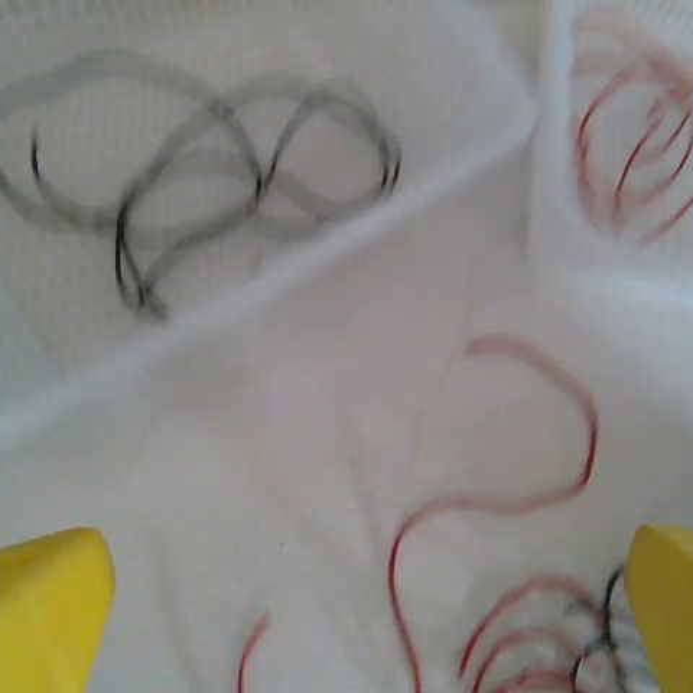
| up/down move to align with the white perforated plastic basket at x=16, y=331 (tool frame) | Down 0.058 metres |
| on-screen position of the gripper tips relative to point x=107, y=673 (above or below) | Above |
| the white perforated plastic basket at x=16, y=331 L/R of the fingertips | Left |
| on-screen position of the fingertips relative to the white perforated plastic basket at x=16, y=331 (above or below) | Below |
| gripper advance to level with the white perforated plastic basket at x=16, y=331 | 0.219 metres |
